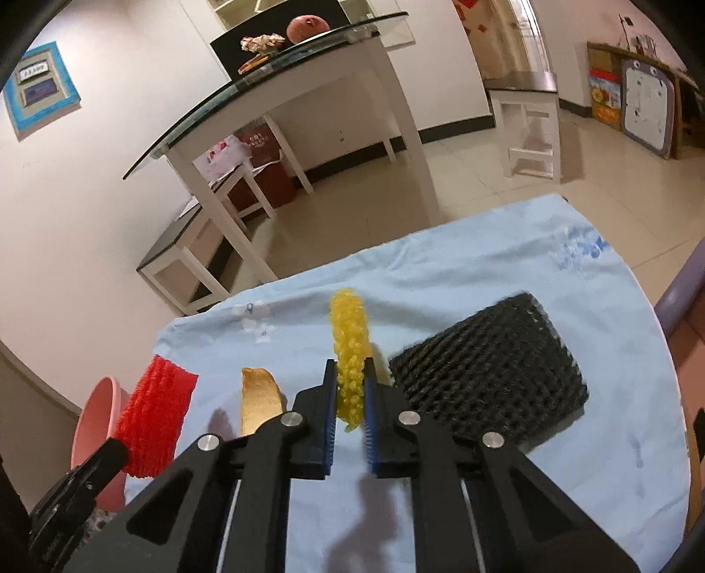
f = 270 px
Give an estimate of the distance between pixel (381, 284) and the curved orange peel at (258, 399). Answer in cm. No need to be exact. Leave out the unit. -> 13
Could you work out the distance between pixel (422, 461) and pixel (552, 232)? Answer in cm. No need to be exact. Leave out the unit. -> 21
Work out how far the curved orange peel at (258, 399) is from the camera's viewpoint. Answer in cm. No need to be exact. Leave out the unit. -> 18
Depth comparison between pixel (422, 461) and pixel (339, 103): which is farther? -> pixel (339, 103)
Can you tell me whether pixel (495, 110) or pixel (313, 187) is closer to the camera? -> pixel (495, 110)
